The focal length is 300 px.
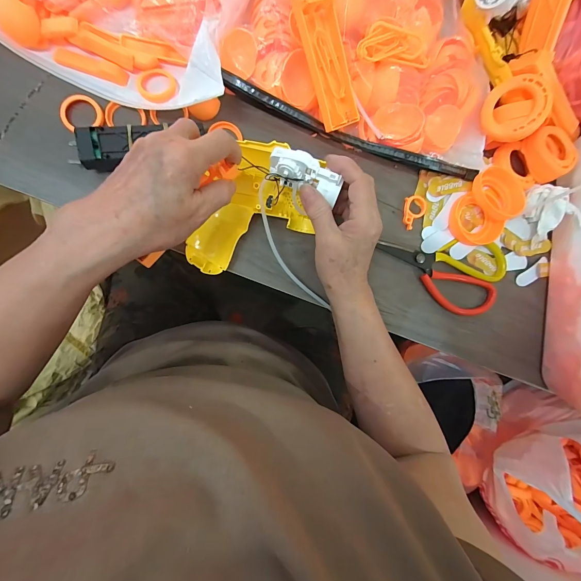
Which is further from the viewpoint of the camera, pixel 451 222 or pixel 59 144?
pixel 451 222

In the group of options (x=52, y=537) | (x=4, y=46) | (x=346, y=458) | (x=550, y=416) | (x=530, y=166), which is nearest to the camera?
(x=52, y=537)

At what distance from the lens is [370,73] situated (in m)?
0.284

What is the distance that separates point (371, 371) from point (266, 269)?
0.485 feet

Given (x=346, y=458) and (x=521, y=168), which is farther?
(x=521, y=168)

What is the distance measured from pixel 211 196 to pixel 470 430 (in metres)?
0.638

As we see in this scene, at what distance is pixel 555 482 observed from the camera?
1.473ft

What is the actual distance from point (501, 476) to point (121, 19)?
31.23 inches

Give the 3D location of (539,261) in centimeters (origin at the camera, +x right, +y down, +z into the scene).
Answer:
(30.2, -3.6, 36.1)

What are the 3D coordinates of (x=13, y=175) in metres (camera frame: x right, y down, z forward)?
(-0.251, -0.104, 0.266)

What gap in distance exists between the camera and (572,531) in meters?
0.511

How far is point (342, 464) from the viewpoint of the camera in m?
0.191

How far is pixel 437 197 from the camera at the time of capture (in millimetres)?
332

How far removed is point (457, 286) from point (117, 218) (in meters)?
0.348

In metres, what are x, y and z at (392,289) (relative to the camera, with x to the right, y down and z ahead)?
(0.114, -0.001, 0.333)

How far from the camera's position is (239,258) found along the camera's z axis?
307 mm

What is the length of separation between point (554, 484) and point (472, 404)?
0.159m

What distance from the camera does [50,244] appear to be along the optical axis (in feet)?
0.615

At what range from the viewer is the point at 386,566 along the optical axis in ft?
0.484

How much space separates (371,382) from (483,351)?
6.70 inches

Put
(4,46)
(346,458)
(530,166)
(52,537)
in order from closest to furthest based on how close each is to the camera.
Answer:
(52,537) < (346,458) < (4,46) < (530,166)

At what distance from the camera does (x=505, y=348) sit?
1.196 ft

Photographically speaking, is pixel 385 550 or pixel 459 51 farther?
pixel 459 51
